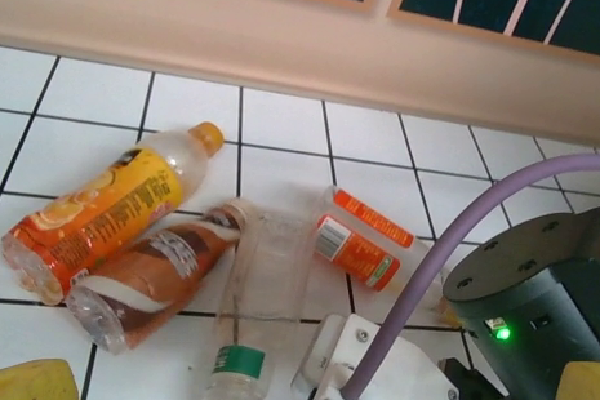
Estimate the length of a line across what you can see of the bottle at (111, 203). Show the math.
True size ~ 20.5 cm
Edge pixels: (19, 278), (211, 123)
Size in pixels = sqrt((211 - 19)**2 + (278 - 123)**2) = 247 px
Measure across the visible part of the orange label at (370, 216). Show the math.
True size ~ 7.5 cm
Edge pixels: (336, 195), (412, 243)
Size in pixels = sqrt((412 - 336)**2 + (243 - 195)**2) = 90 px
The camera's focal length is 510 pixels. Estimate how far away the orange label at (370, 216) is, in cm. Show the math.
Depth = focal length * true size / size in pixels = 510 * 7.5 / 90 = 42.5 cm
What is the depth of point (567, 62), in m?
0.658
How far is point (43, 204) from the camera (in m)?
0.424
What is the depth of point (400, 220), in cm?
52.2
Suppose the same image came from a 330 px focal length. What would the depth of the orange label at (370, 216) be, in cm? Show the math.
Depth = focal length * true size / size in pixels = 330 * 7.5 / 90 = 27.5 cm
